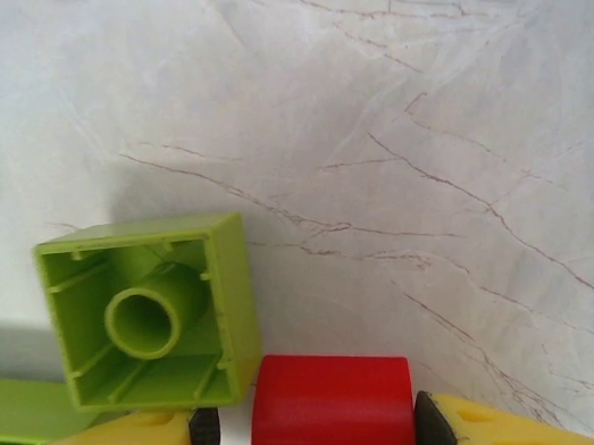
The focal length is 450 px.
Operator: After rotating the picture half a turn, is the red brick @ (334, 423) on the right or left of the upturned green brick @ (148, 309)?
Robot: left
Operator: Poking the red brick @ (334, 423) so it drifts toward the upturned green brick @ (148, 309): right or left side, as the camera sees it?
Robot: right
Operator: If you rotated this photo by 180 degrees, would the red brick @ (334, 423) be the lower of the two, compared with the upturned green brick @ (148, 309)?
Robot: no
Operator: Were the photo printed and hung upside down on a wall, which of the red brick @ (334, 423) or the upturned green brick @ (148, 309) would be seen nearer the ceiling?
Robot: the red brick
